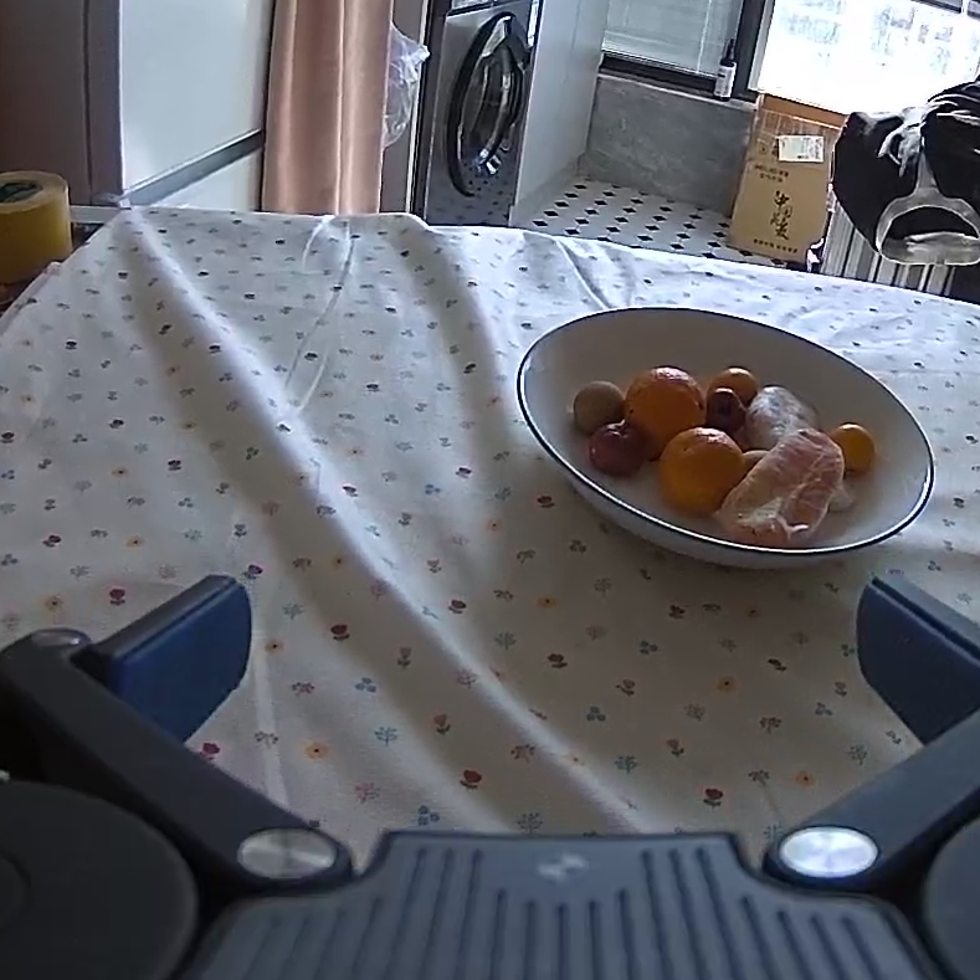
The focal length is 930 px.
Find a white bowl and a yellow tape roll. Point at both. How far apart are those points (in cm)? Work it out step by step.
White bowl: at (612, 345), depth ≈ 49.7 cm
Yellow tape roll: at (11, 216), depth ≈ 50.6 cm
Gap across the image ≈ 38.3 cm
Depth gap = 50.6 - 49.7 = 0.9 cm
Total distance = sqrt(gap across the image^2 + depth gap^2) = sqrt(38.3^2 + 0.9^2) = 38.3 cm
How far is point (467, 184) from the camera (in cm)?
209.2
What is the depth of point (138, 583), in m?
0.328
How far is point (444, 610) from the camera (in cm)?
35.1
